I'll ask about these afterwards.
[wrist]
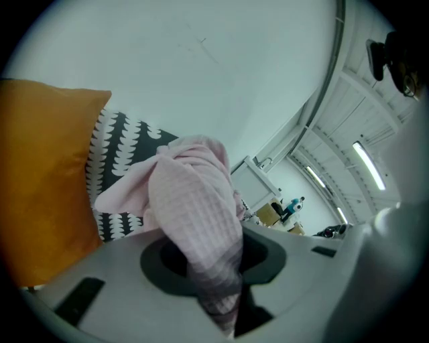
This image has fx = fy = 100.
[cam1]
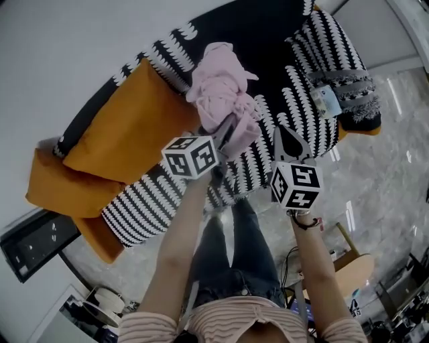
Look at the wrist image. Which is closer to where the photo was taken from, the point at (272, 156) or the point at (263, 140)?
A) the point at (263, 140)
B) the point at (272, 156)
A
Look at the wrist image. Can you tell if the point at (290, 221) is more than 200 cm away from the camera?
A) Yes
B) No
A
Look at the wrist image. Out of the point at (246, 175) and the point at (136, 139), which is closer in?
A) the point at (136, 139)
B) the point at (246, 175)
A
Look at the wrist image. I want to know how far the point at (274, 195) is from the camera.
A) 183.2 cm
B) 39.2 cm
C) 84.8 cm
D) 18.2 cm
C
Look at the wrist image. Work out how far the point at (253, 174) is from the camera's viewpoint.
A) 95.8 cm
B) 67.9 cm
A
